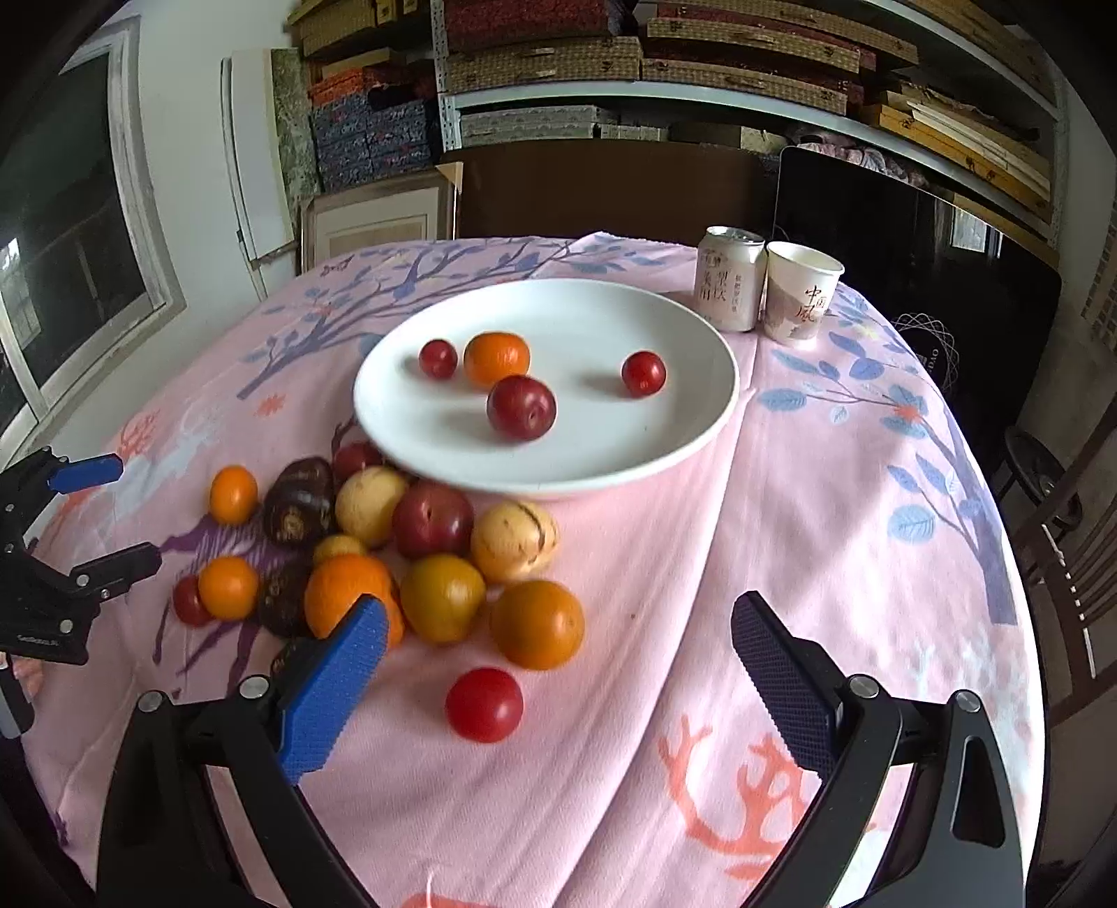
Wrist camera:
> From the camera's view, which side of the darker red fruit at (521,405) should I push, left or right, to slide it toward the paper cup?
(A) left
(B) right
(A) left
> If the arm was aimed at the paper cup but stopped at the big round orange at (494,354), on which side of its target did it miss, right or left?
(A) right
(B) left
(B) left
